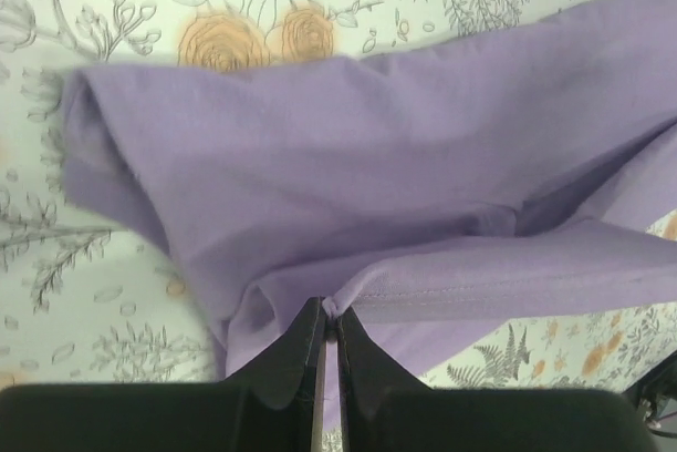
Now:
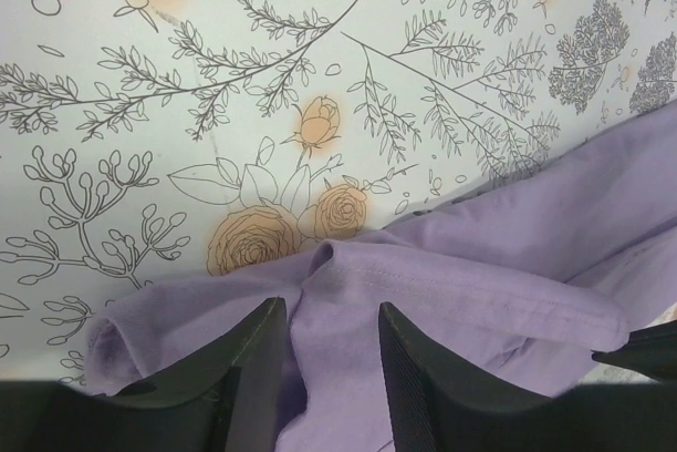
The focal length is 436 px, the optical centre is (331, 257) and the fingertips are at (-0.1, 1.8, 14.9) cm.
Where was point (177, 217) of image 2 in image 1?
[147, 10]
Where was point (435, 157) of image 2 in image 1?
out of view
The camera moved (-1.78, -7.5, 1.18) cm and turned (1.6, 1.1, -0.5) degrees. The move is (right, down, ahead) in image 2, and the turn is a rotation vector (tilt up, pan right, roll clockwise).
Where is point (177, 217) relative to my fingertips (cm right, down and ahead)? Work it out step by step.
In image 1: (147, 10)
Lens distortion: small
With the camera's turn undone = (147, 10) rotated by (-1.6, -1.1, 0.5) degrees = (142, 22)
Disparity in y = 22 - 217 = -195 px
Pixels from centre = 22 - 257 = -235 px
Depth = (focal length * move down - pixels from centre * move ahead) / disparity = (436 * (-7.5) - (-235) * 1.18) / (-195) = (-3270 - (-277.3)) / (-195) = -2992.7 / (-195) = 15.3 cm
Right of the camera = (x - centre x) * depth / focal length = (177 - 331) * 15.3 / 436 = -5.4 cm
Down from the camera = (y - centre y) * depth / focal length = (217 - 257) * 15.3 / 436 = -1.4 cm
From the fingertips = (right, down, depth) - fingertips = (-5.4, -1.4, 15.3) - (-0.1, 1.8, 14.9) = (-5.3, -3.2, 0.4) cm
Is that point where the fingertips would close? no
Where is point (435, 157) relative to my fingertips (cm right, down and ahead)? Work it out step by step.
In image 1: out of view, so can't triangulate
Estimated depth ~ 20.6 cm
Right of the camera = (x - centre x) * depth / focal length = (435 - 331) * 20.6 / 436 = 4.9 cm
Down from the camera = (y - centre y) * depth / focal length = (157 - 257) * 20.6 / 436 = -4.7 cm
From the fingertips = (right, down, depth) - fingertips = (4.9, -4.7, 20.6) - (-0.1, 1.8, 14.9) = (5.0, -6.5, 5.7) cm
Is that point where the fingertips would close? no
